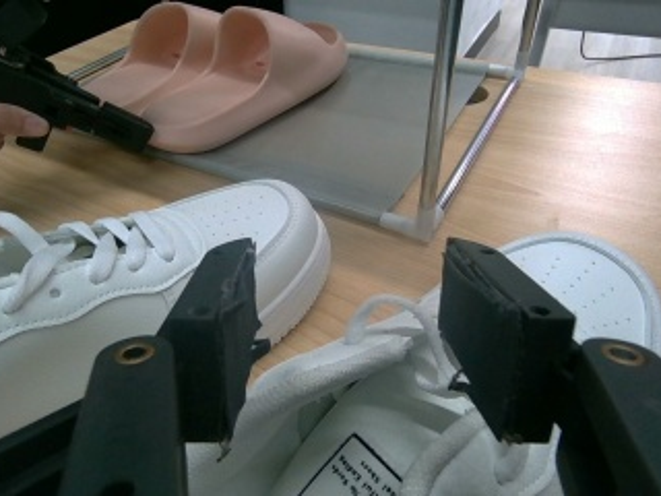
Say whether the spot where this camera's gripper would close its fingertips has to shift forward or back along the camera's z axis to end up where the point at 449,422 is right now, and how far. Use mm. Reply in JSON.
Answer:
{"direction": "forward", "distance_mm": 27}

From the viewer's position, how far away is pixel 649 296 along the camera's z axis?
18.8cm

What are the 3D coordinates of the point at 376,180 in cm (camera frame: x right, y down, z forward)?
(3.5, -5.1, 34.3)

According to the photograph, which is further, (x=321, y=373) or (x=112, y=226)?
(x=112, y=226)

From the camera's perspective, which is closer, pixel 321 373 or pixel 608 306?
pixel 321 373

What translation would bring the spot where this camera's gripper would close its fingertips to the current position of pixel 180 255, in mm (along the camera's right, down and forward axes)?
(-71, -3, 87)

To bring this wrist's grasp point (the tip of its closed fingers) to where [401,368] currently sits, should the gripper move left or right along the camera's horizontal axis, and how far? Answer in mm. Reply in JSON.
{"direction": "right", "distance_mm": 19}

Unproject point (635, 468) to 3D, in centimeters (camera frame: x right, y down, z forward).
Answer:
(3.5, 2.5, 5.3)

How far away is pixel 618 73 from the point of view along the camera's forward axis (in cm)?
181.2

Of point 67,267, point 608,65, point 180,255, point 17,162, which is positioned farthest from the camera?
point 608,65

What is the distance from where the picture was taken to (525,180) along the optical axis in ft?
1.105

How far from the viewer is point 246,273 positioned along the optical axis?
0.305ft

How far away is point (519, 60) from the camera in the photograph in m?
0.446

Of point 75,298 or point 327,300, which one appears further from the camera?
point 327,300

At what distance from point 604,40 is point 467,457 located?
2.446 m

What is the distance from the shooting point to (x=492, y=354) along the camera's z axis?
0.081 metres

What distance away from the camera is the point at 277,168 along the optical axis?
14.32 inches

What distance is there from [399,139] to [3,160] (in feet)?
1.208

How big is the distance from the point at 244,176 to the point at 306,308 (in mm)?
147

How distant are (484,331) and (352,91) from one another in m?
0.404

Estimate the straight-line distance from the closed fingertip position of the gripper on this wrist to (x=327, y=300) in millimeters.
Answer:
156

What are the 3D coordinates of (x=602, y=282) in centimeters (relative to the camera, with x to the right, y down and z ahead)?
(11.3, 1.4, 19.1)

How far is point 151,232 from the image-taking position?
0.206 metres

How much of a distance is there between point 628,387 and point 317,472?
106mm

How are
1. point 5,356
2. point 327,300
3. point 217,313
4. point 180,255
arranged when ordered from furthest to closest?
point 327,300 → point 180,255 → point 5,356 → point 217,313

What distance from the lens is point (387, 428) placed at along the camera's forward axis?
0.146 m

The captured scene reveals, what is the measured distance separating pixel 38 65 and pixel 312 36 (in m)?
0.241
